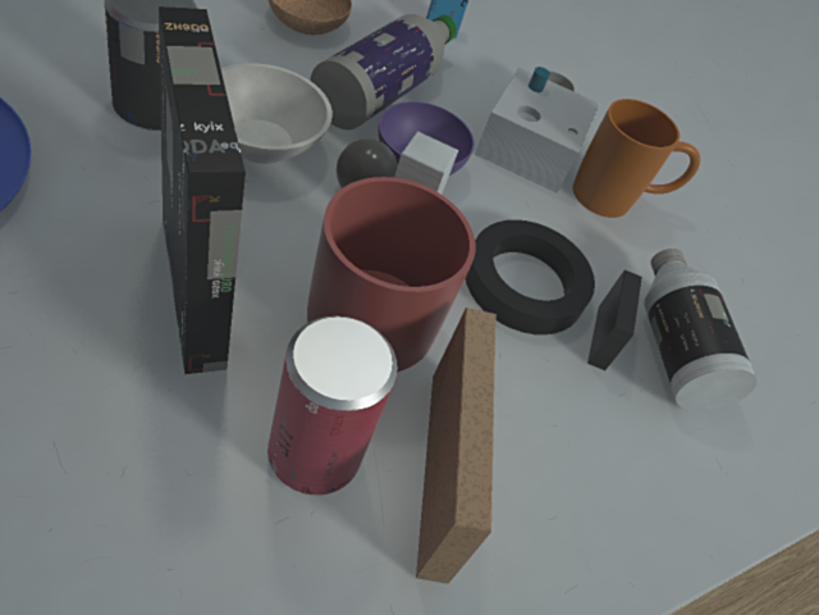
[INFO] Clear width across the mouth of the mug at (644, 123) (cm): 6.9 cm
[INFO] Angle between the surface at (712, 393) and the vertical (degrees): 0 degrees
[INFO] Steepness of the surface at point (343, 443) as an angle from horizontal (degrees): 90 degrees
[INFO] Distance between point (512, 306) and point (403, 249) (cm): 10.3 cm
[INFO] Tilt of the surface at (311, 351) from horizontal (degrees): 0 degrees
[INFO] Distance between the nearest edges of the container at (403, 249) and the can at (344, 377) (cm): 4.4 cm
